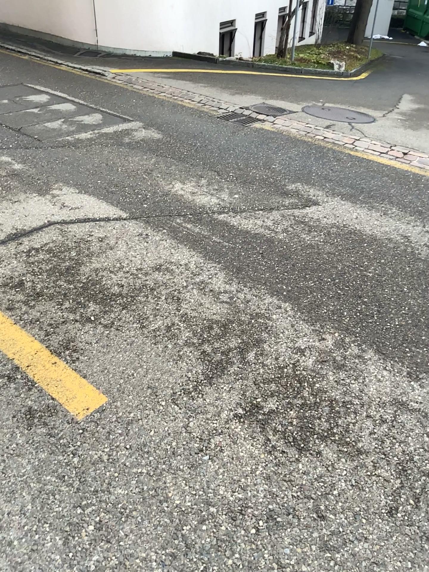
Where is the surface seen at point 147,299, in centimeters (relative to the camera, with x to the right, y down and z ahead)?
(-37, 11, 264)

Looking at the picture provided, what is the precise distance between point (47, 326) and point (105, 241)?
0.90 metres

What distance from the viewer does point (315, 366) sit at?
2287mm

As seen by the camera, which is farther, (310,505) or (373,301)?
(373,301)

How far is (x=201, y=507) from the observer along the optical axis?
1.66 m

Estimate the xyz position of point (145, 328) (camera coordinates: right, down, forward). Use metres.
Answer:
(-0.35, 0.25, 2.44)

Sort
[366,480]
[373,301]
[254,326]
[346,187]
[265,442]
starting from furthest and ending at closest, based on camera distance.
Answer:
[346,187]
[373,301]
[254,326]
[265,442]
[366,480]

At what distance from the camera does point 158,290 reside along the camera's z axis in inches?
107

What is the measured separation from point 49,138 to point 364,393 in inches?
159

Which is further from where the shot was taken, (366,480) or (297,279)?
(297,279)

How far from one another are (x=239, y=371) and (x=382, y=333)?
85 cm

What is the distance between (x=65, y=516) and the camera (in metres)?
1.59

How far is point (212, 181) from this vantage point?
4.16 metres

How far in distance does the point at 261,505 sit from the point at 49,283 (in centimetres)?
170

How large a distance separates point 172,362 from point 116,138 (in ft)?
11.0

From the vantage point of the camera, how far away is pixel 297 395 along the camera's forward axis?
2123 millimetres

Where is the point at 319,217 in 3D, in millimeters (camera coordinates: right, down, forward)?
(824, -491, 3693)

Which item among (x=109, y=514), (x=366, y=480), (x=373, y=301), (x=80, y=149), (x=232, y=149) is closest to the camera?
(x=109, y=514)

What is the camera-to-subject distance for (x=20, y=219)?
332 cm

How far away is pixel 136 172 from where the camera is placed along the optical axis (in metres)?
4.19

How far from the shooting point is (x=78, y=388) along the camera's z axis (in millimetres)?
2061

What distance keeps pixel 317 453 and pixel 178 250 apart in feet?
5.41

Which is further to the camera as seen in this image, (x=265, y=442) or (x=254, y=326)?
(x=254, y=326)
